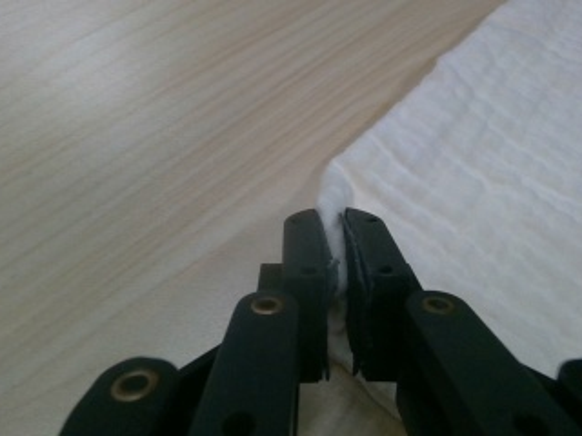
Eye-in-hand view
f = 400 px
Guess how far the spot at x=528, y=75 is from the lens. Answer: 170 mm.
How long would a straight line from the spot at x=204, y=362 to the spot at x=266, y=71 be? Answer: 124 mm.
Work out how far the spot at x=166, y=60 is from the camera's viewpoint. Answer: 156 mm.
I want to know how far the spot at x=575, y=48 is from the spot at x=166, y=60. Answer: 186 mm.
